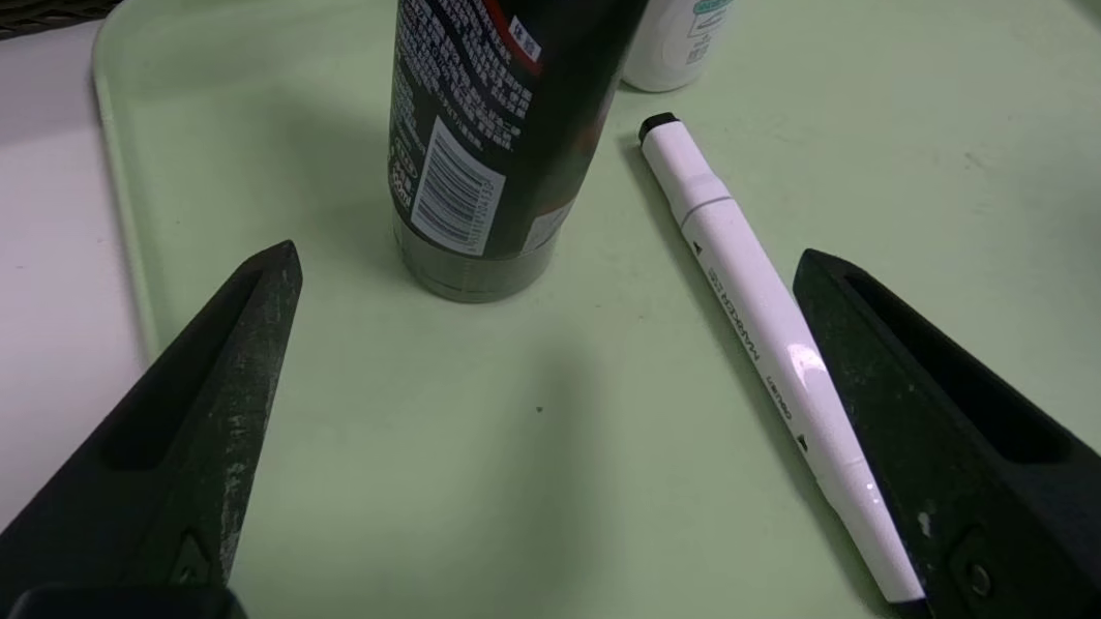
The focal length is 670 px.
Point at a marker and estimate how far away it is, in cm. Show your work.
Pixel: (754, 296)
Endpoints: (656, 115), (927, 617)
Size in the image = √((927 − 656)² + (617 − 115)²) = 570 px
True size ≈ 15.2 cm
Depth = focal length × true size / size in the image = 670 × 15.2 / 570 = 17.9 cm
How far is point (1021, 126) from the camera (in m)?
0.24
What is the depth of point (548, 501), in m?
0.17
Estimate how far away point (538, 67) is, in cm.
10.6
